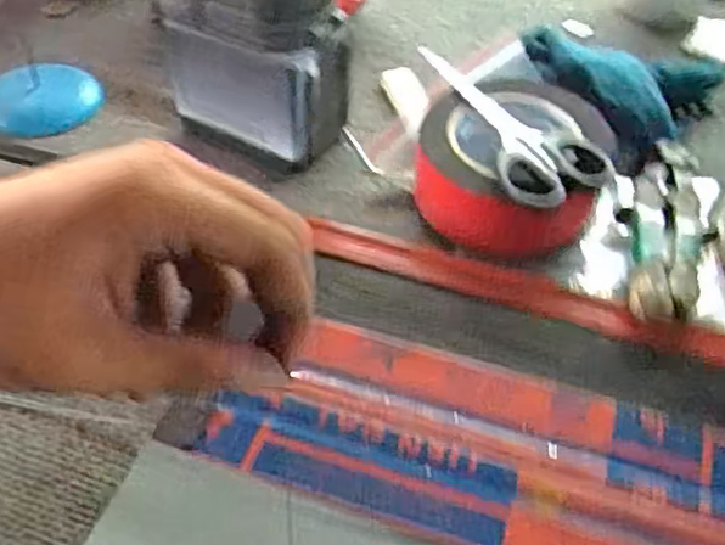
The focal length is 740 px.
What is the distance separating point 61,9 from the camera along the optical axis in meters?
0.668

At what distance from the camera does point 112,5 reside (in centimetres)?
67.1

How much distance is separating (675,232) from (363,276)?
7.74 inches

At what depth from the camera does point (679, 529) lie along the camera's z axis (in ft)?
1.069

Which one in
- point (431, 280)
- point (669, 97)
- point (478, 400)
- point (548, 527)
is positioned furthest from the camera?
point (669, 97)

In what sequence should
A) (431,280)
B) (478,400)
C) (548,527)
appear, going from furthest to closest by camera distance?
(431,280) → (478,400) → (548,527)

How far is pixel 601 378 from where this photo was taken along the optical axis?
38.0cm

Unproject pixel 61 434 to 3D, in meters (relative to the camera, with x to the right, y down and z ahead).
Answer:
(-0.156, 0.084, 0.381)

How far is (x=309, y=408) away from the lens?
36.8 centimetres

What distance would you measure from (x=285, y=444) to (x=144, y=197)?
0.555 ft

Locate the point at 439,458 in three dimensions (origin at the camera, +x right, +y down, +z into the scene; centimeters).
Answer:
(3.7, 8.8, 35.1)

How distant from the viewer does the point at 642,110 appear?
541 millimetres

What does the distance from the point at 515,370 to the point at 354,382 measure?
0.084 meters

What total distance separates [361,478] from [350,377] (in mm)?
57

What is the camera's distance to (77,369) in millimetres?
234

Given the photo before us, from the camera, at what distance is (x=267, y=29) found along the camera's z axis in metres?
0.452

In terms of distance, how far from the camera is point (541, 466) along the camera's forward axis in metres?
0.348

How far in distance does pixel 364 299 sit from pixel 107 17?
15.97 inches

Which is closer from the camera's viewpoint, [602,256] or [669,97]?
[602,256]

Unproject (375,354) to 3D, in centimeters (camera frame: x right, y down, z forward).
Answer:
(0.7, 4.4, 39.1)

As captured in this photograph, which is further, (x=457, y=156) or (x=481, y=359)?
(x=457, y=156)

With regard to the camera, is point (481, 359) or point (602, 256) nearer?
point (481, 359)

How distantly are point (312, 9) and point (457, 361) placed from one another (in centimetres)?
23.3
